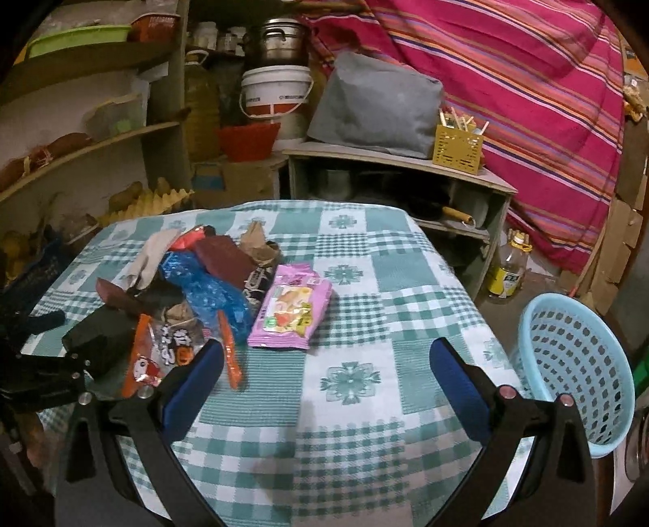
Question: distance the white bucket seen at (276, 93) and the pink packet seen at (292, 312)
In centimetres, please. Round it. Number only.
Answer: 92

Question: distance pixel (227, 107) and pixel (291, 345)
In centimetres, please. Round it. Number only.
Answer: 114

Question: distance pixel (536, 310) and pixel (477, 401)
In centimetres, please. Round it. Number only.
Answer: 28

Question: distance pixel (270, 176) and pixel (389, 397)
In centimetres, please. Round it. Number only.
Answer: 67

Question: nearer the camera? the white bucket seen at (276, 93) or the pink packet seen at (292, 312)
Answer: pink packet

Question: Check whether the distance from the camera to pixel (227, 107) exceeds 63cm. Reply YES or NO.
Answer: YES.

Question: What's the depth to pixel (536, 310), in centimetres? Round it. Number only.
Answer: 23

